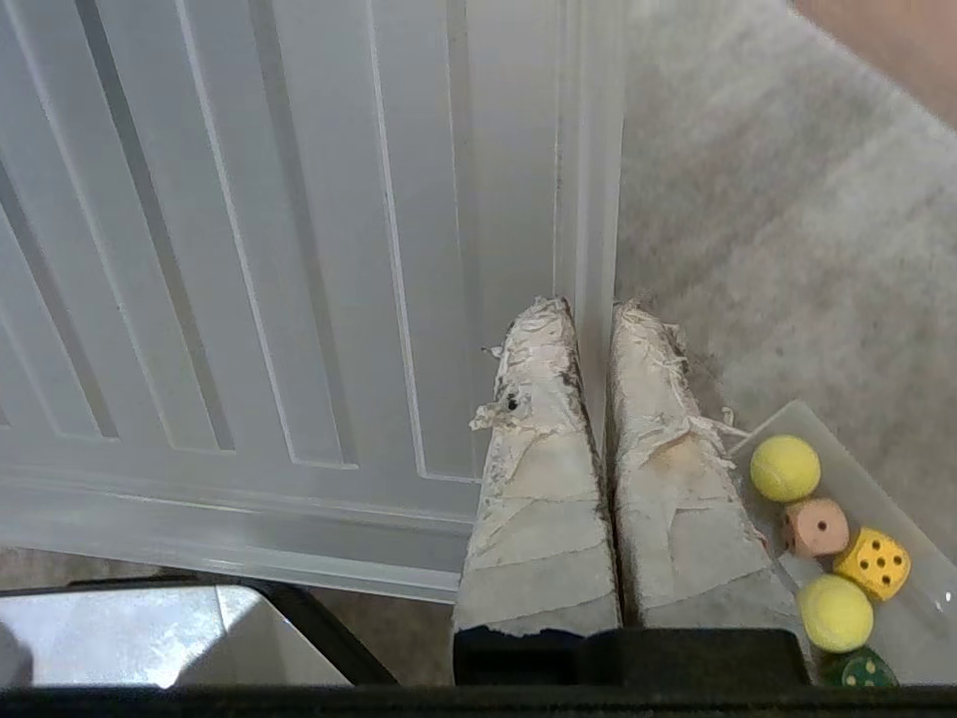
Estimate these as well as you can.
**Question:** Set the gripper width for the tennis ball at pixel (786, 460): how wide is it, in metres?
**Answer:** I'd put it at 0.063 metres.

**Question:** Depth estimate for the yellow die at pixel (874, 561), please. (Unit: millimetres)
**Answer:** Looks like 582 millimetres.

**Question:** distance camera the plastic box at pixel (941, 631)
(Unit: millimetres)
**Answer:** It's roughly 567 millimetres from the lens.

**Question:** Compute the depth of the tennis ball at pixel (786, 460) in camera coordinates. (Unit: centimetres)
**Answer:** Around 60.9 centimetres.

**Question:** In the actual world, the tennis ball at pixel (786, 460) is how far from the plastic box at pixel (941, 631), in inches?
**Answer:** Estimated: 7.7 inches.

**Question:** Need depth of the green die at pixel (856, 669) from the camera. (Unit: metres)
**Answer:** 0.557 metres or so.

